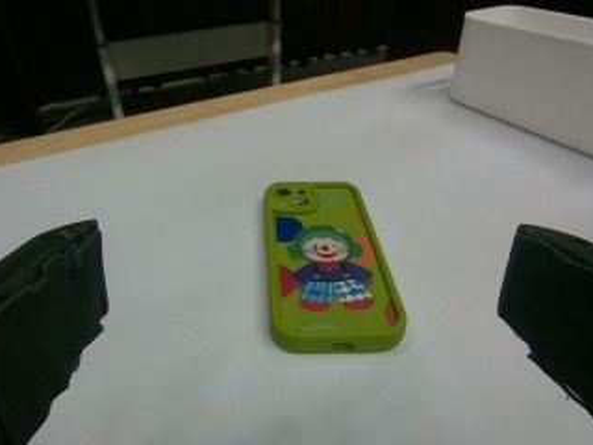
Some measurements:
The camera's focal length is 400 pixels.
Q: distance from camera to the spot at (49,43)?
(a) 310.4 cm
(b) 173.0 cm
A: b
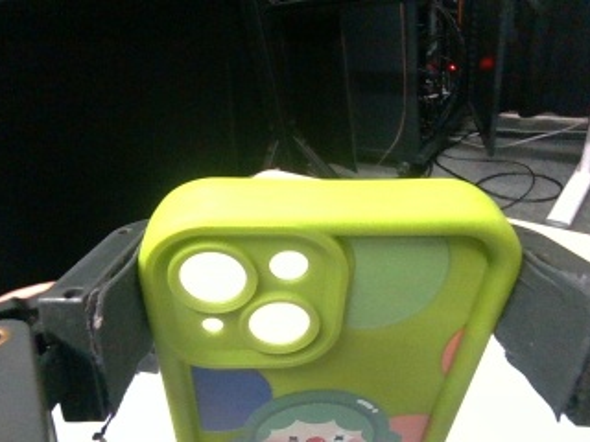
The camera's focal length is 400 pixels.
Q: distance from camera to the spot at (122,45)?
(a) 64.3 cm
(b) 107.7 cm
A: b
